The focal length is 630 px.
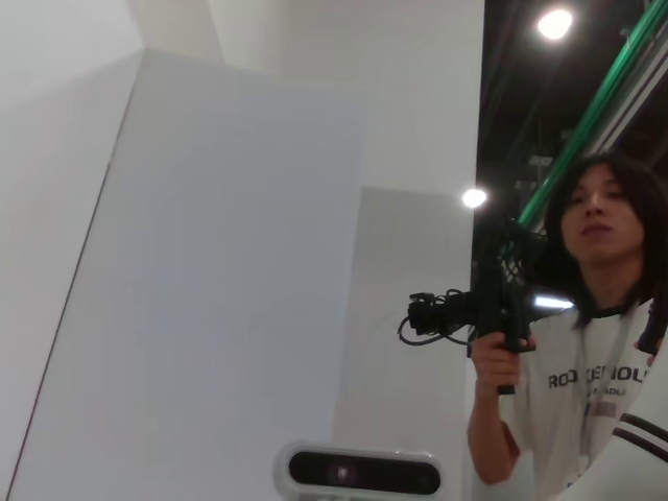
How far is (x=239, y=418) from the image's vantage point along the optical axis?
0.842m

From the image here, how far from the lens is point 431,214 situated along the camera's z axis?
80.18 inches

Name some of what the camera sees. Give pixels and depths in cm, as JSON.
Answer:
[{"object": "person", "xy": [585, 344], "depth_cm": 106.7}]

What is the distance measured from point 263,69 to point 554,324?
1319 millimetres

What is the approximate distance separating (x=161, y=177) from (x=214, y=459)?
1.398 ft

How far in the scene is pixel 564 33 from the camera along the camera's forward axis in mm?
3342

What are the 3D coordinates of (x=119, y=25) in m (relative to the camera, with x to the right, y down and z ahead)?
(-0.311, -0.342, 0.960)

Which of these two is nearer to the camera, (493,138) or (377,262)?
(377,262)

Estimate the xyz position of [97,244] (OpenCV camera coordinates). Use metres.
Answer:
(-0.331, -0.013, 0.921)

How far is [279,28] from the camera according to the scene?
7.310 feet

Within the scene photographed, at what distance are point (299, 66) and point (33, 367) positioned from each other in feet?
5.552

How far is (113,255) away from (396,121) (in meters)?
1.440

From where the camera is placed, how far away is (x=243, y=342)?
0.885 meters

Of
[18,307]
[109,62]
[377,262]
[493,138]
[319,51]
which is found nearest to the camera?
[18,307]

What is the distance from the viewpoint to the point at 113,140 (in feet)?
3.211

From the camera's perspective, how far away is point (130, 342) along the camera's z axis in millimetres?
872

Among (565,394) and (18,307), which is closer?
(18,307)

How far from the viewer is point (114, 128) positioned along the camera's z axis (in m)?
0.979
